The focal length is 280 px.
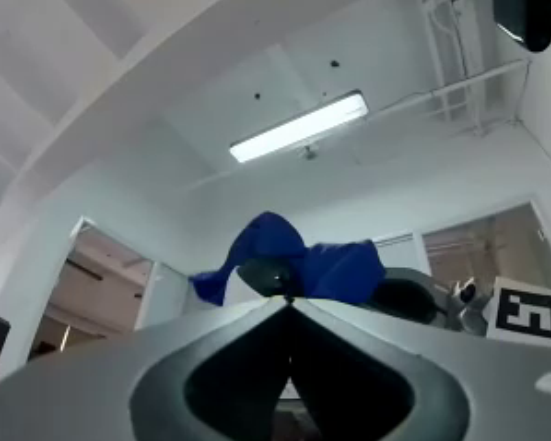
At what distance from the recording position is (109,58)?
2249 mm

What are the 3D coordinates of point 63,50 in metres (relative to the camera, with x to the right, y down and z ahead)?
(-2.216, -1.621, 2.129)

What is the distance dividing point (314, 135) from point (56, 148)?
1.795 metres

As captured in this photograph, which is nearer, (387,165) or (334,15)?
(334,15)

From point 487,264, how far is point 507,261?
167 millimetres

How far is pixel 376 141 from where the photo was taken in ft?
9.341

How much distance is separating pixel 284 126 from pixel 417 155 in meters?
1.412

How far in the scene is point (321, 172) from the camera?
3084 millimetres

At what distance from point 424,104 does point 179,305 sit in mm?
3431

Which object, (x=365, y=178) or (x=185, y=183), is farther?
(x=185, y=183)

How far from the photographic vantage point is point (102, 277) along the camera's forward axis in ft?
17.658

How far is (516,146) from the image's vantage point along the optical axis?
1900 millimetres

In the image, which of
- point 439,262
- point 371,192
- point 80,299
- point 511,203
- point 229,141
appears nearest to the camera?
point 511,203

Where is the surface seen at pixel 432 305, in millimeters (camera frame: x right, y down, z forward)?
(145, 85, 242)

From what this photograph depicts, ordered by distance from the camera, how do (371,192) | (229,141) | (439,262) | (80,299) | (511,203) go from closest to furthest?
(511,203) < (439,262) < (371,192) < (229,141) < (80,299)

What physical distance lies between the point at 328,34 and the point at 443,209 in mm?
1819

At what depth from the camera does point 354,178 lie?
2.803m

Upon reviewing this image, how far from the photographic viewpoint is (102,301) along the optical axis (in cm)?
530.0

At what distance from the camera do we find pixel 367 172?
2.744 meters

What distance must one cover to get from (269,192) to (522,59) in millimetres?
2860

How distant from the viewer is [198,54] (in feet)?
2.712

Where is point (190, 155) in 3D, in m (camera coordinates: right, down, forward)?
(-1.182, -0.867, 3.696)
